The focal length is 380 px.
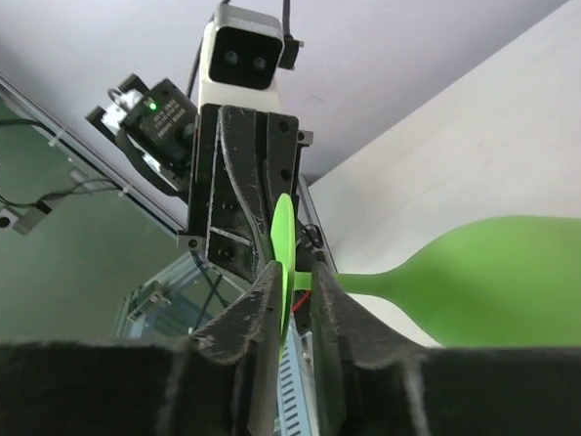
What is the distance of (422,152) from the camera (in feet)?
2.08

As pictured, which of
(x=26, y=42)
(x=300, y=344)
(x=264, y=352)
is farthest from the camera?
(x=26, y=42)

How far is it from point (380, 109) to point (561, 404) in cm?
81.4

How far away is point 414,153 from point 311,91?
9.69 inches

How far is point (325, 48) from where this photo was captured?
2.340ft

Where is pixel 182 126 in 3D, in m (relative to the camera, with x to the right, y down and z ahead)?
(-0.086, -0.073, 0.306)

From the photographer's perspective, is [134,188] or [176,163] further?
[134,188]

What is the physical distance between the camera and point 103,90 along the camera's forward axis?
2.320 feet

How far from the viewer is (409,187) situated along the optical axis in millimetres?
594

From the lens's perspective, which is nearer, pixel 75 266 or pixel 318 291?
pixel 318 291

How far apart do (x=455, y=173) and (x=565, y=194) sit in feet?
0.51

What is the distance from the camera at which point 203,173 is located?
9.71 inches

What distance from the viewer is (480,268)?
0.504ft

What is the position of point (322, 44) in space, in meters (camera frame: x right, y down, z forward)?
(0.060, -0.322, 0.710)

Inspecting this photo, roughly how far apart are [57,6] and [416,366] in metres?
0.79

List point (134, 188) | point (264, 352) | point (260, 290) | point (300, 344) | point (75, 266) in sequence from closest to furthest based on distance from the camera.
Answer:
point (264, 352) → point (260, 290) → point (300, 344) → point (134, 188) → point (75, 266)

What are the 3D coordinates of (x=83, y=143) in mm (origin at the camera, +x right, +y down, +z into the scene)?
(-400, -144, 746)

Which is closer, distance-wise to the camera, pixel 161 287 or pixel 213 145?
pixel 213 145

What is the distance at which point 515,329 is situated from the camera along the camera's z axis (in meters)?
0.14

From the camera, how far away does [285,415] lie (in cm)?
45.5

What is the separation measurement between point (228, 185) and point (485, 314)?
0.15 m

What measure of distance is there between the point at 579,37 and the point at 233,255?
0.67 m

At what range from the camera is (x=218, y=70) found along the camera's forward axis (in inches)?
9.69
